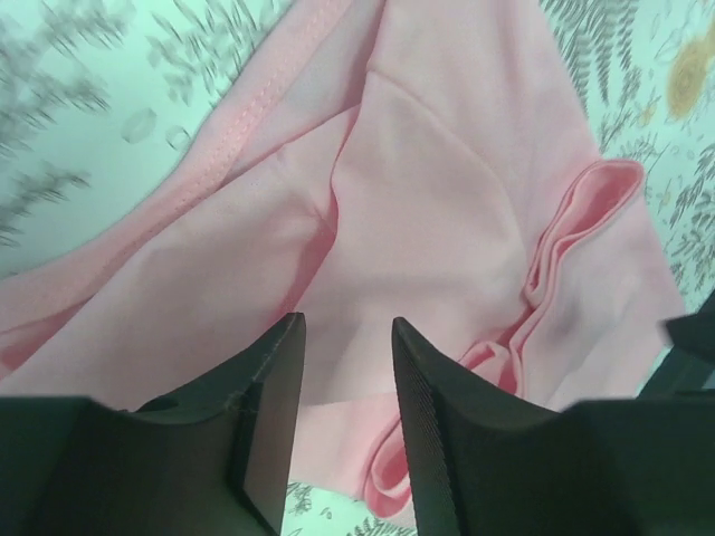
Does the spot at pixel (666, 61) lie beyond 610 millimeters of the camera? No
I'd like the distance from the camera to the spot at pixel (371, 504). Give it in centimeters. 22.3 centimeters, roughly.
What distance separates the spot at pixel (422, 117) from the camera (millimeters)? The depth is 164 millimeters.
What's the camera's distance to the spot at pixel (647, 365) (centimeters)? Close to 34.7 centimeters.
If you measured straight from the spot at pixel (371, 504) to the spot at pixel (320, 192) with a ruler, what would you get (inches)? They're about 6.4 inches apart.
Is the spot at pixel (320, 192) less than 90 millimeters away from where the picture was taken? No
